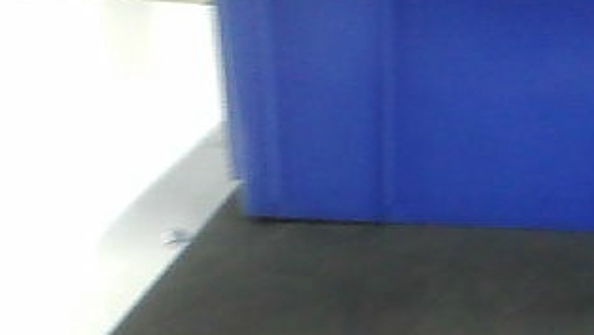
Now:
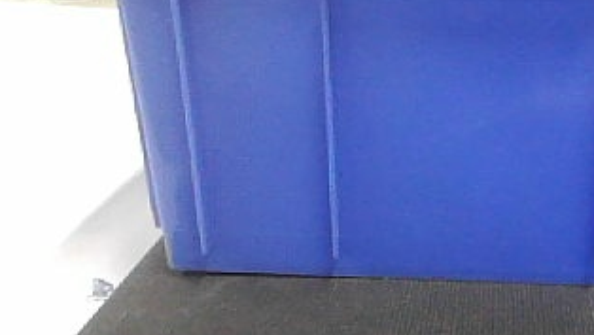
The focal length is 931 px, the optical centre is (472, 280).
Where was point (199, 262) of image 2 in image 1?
[270, 209]
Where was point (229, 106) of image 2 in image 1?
[301, 72]
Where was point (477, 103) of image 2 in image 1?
[514, 70]
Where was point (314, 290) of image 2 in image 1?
[370, 233]
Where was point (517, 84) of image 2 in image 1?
[548, 53]
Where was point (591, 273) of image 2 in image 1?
out of view
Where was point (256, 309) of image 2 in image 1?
[321, 247]
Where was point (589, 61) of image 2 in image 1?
out of view
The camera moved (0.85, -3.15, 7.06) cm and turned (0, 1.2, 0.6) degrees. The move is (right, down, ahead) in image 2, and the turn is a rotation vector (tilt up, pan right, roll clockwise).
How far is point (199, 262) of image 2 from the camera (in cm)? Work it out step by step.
In image 1: (270, 209)
Lens distortion: small
Without the rotation = (270, 209) rotated by (0, -1.2, -0.6) degrees = (249, 211)
Shift in y = 211 - 262 = -51 px
Pixels from centre = 211 - 280 = -69 px
Depth = (focal length · move down - pixels from centre · move ahead) / shift = (931 · (-3.15) - (-69) · 7.06) / (-51) = (-2932.65 - (-487.14)) / (-51) = -2445.51 / (-51) = 48.0 cm
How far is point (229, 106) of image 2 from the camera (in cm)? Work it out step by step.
In image 1: (301, 72)
Lens distortion: small
Without the rotation = (301, 72) rotated by (0, -1.2, -0.6) degrees = (279, 73)
Shift in x = 279 - 229 = 50 px
Pixels from centre = 279 - 472 = -193 px
Depth = (focal length · move right - pixels from centre · move ahead) / shift = (931 · 0.85 - (-193) · 7.06) / 50 = (791.35 - (-1362.58)) / 50 = 2153.93 / 50 = 43.1 cm
